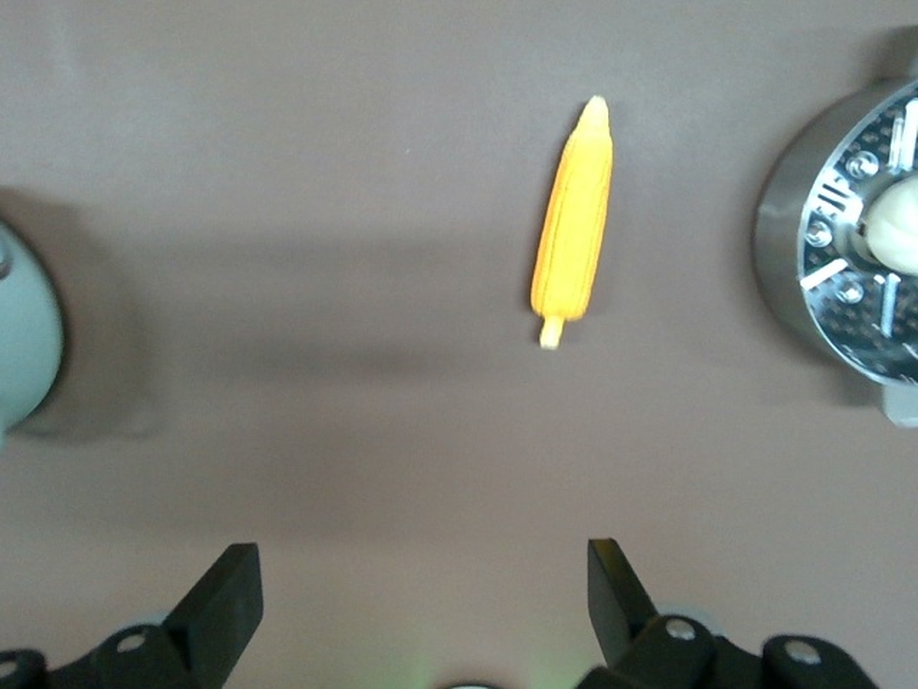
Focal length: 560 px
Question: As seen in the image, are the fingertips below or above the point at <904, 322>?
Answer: The fingertips appear below the point at <904, 322> in the image.

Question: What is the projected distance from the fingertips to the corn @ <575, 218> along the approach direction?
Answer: Close to 29.2 centimetres.

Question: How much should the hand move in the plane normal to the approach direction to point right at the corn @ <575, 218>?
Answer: The gripper should go 10.3 centimetres to the right and 12.8 centimetres up.

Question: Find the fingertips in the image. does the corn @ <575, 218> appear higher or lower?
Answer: In the image, the corn @ <575, 218> appears higher than the fingertips.

